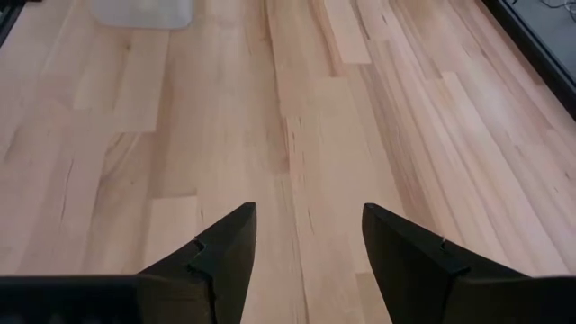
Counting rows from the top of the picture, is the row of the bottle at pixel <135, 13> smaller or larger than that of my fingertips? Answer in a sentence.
The row number is smaller for the bottle at pixel <135, 13>.
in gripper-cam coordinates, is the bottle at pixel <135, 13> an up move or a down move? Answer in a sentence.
Seen from the hand camera, aiming at the bottle at pixel <135, 13> calls for a shift up.
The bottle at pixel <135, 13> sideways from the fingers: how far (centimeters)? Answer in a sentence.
The TCP must translate sideways to align with the bottle at pixel <135, 13>, by 21.3 cm to the left.
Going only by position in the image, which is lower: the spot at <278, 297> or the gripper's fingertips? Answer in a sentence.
The spot at <278, 297> is lower in the image.
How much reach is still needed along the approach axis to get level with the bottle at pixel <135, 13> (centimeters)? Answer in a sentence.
In the gripper's forward direction, the gap from the tips to the bottle at pixel <135, 13> measures 33.2 cm.
